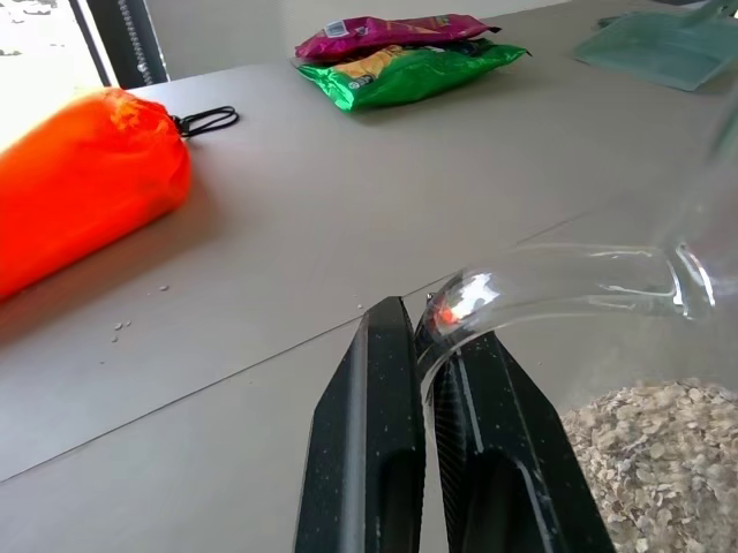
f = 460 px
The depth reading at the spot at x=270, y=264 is 25 centimetres.
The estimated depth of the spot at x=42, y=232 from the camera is 23 centimetres.
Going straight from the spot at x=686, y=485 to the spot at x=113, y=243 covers 29 centimetres.
